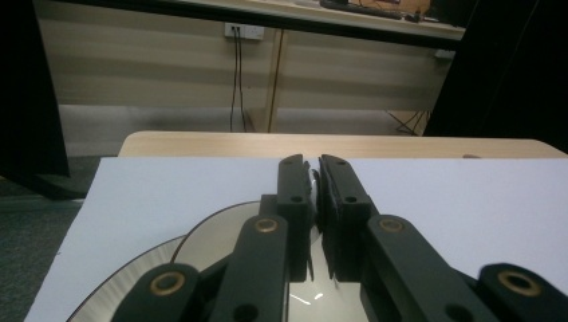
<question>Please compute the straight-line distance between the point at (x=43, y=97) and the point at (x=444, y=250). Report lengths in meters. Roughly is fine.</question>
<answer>1.12 m</answer>
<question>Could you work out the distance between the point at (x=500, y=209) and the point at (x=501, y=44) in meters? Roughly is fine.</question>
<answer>1.06 m</answer>
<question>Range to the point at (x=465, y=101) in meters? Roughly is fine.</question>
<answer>1.23 m</answer>
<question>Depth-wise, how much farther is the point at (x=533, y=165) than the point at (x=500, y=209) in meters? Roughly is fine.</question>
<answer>0.11 m</answer>
